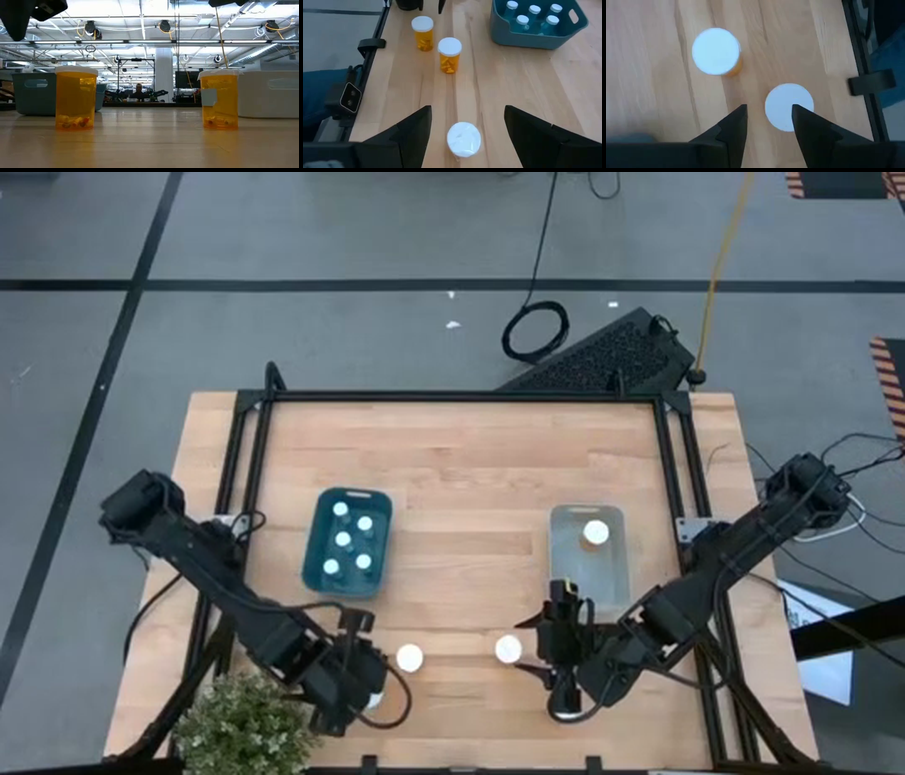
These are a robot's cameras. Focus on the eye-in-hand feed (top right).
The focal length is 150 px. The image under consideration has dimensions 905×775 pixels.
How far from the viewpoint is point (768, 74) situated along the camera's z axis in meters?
0.206

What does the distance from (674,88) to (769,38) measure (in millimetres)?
146

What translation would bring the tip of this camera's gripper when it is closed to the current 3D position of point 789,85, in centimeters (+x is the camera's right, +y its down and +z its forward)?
(2.0, -1.9, 3.0)

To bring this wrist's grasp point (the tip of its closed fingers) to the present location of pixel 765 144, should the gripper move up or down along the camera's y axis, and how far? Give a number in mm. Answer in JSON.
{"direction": "down", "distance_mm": 60}

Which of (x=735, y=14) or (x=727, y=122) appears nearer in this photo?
(x=727, y=122)

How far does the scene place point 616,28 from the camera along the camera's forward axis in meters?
0.209

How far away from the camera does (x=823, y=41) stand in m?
0.206

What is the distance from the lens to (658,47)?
208 mm

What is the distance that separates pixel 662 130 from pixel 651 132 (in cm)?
1.5

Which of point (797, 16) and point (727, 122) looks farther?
point (797, 16)

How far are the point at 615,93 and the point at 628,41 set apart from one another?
74 millimetres

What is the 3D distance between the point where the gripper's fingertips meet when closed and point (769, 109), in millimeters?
29

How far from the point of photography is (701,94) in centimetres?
20.6

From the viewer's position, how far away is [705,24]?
8.19 inches

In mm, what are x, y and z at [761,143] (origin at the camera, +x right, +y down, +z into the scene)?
(7, 78, 203)

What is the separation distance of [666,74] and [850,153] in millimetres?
223

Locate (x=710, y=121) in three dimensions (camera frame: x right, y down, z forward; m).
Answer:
(-0.063, 0.048, 0.205)

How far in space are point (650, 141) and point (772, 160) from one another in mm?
160

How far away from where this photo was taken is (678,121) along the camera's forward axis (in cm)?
20.5

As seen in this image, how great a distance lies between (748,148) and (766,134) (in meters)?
0.031

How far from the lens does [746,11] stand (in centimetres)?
20.8

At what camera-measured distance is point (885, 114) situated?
20.3 centimetres

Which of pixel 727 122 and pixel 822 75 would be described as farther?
pixel 822 75

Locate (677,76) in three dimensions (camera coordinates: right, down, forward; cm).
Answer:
(-10.8, -1.3, 20.6)

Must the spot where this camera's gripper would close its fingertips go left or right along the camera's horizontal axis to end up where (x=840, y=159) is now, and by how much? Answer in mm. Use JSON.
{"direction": "right", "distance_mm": 20}
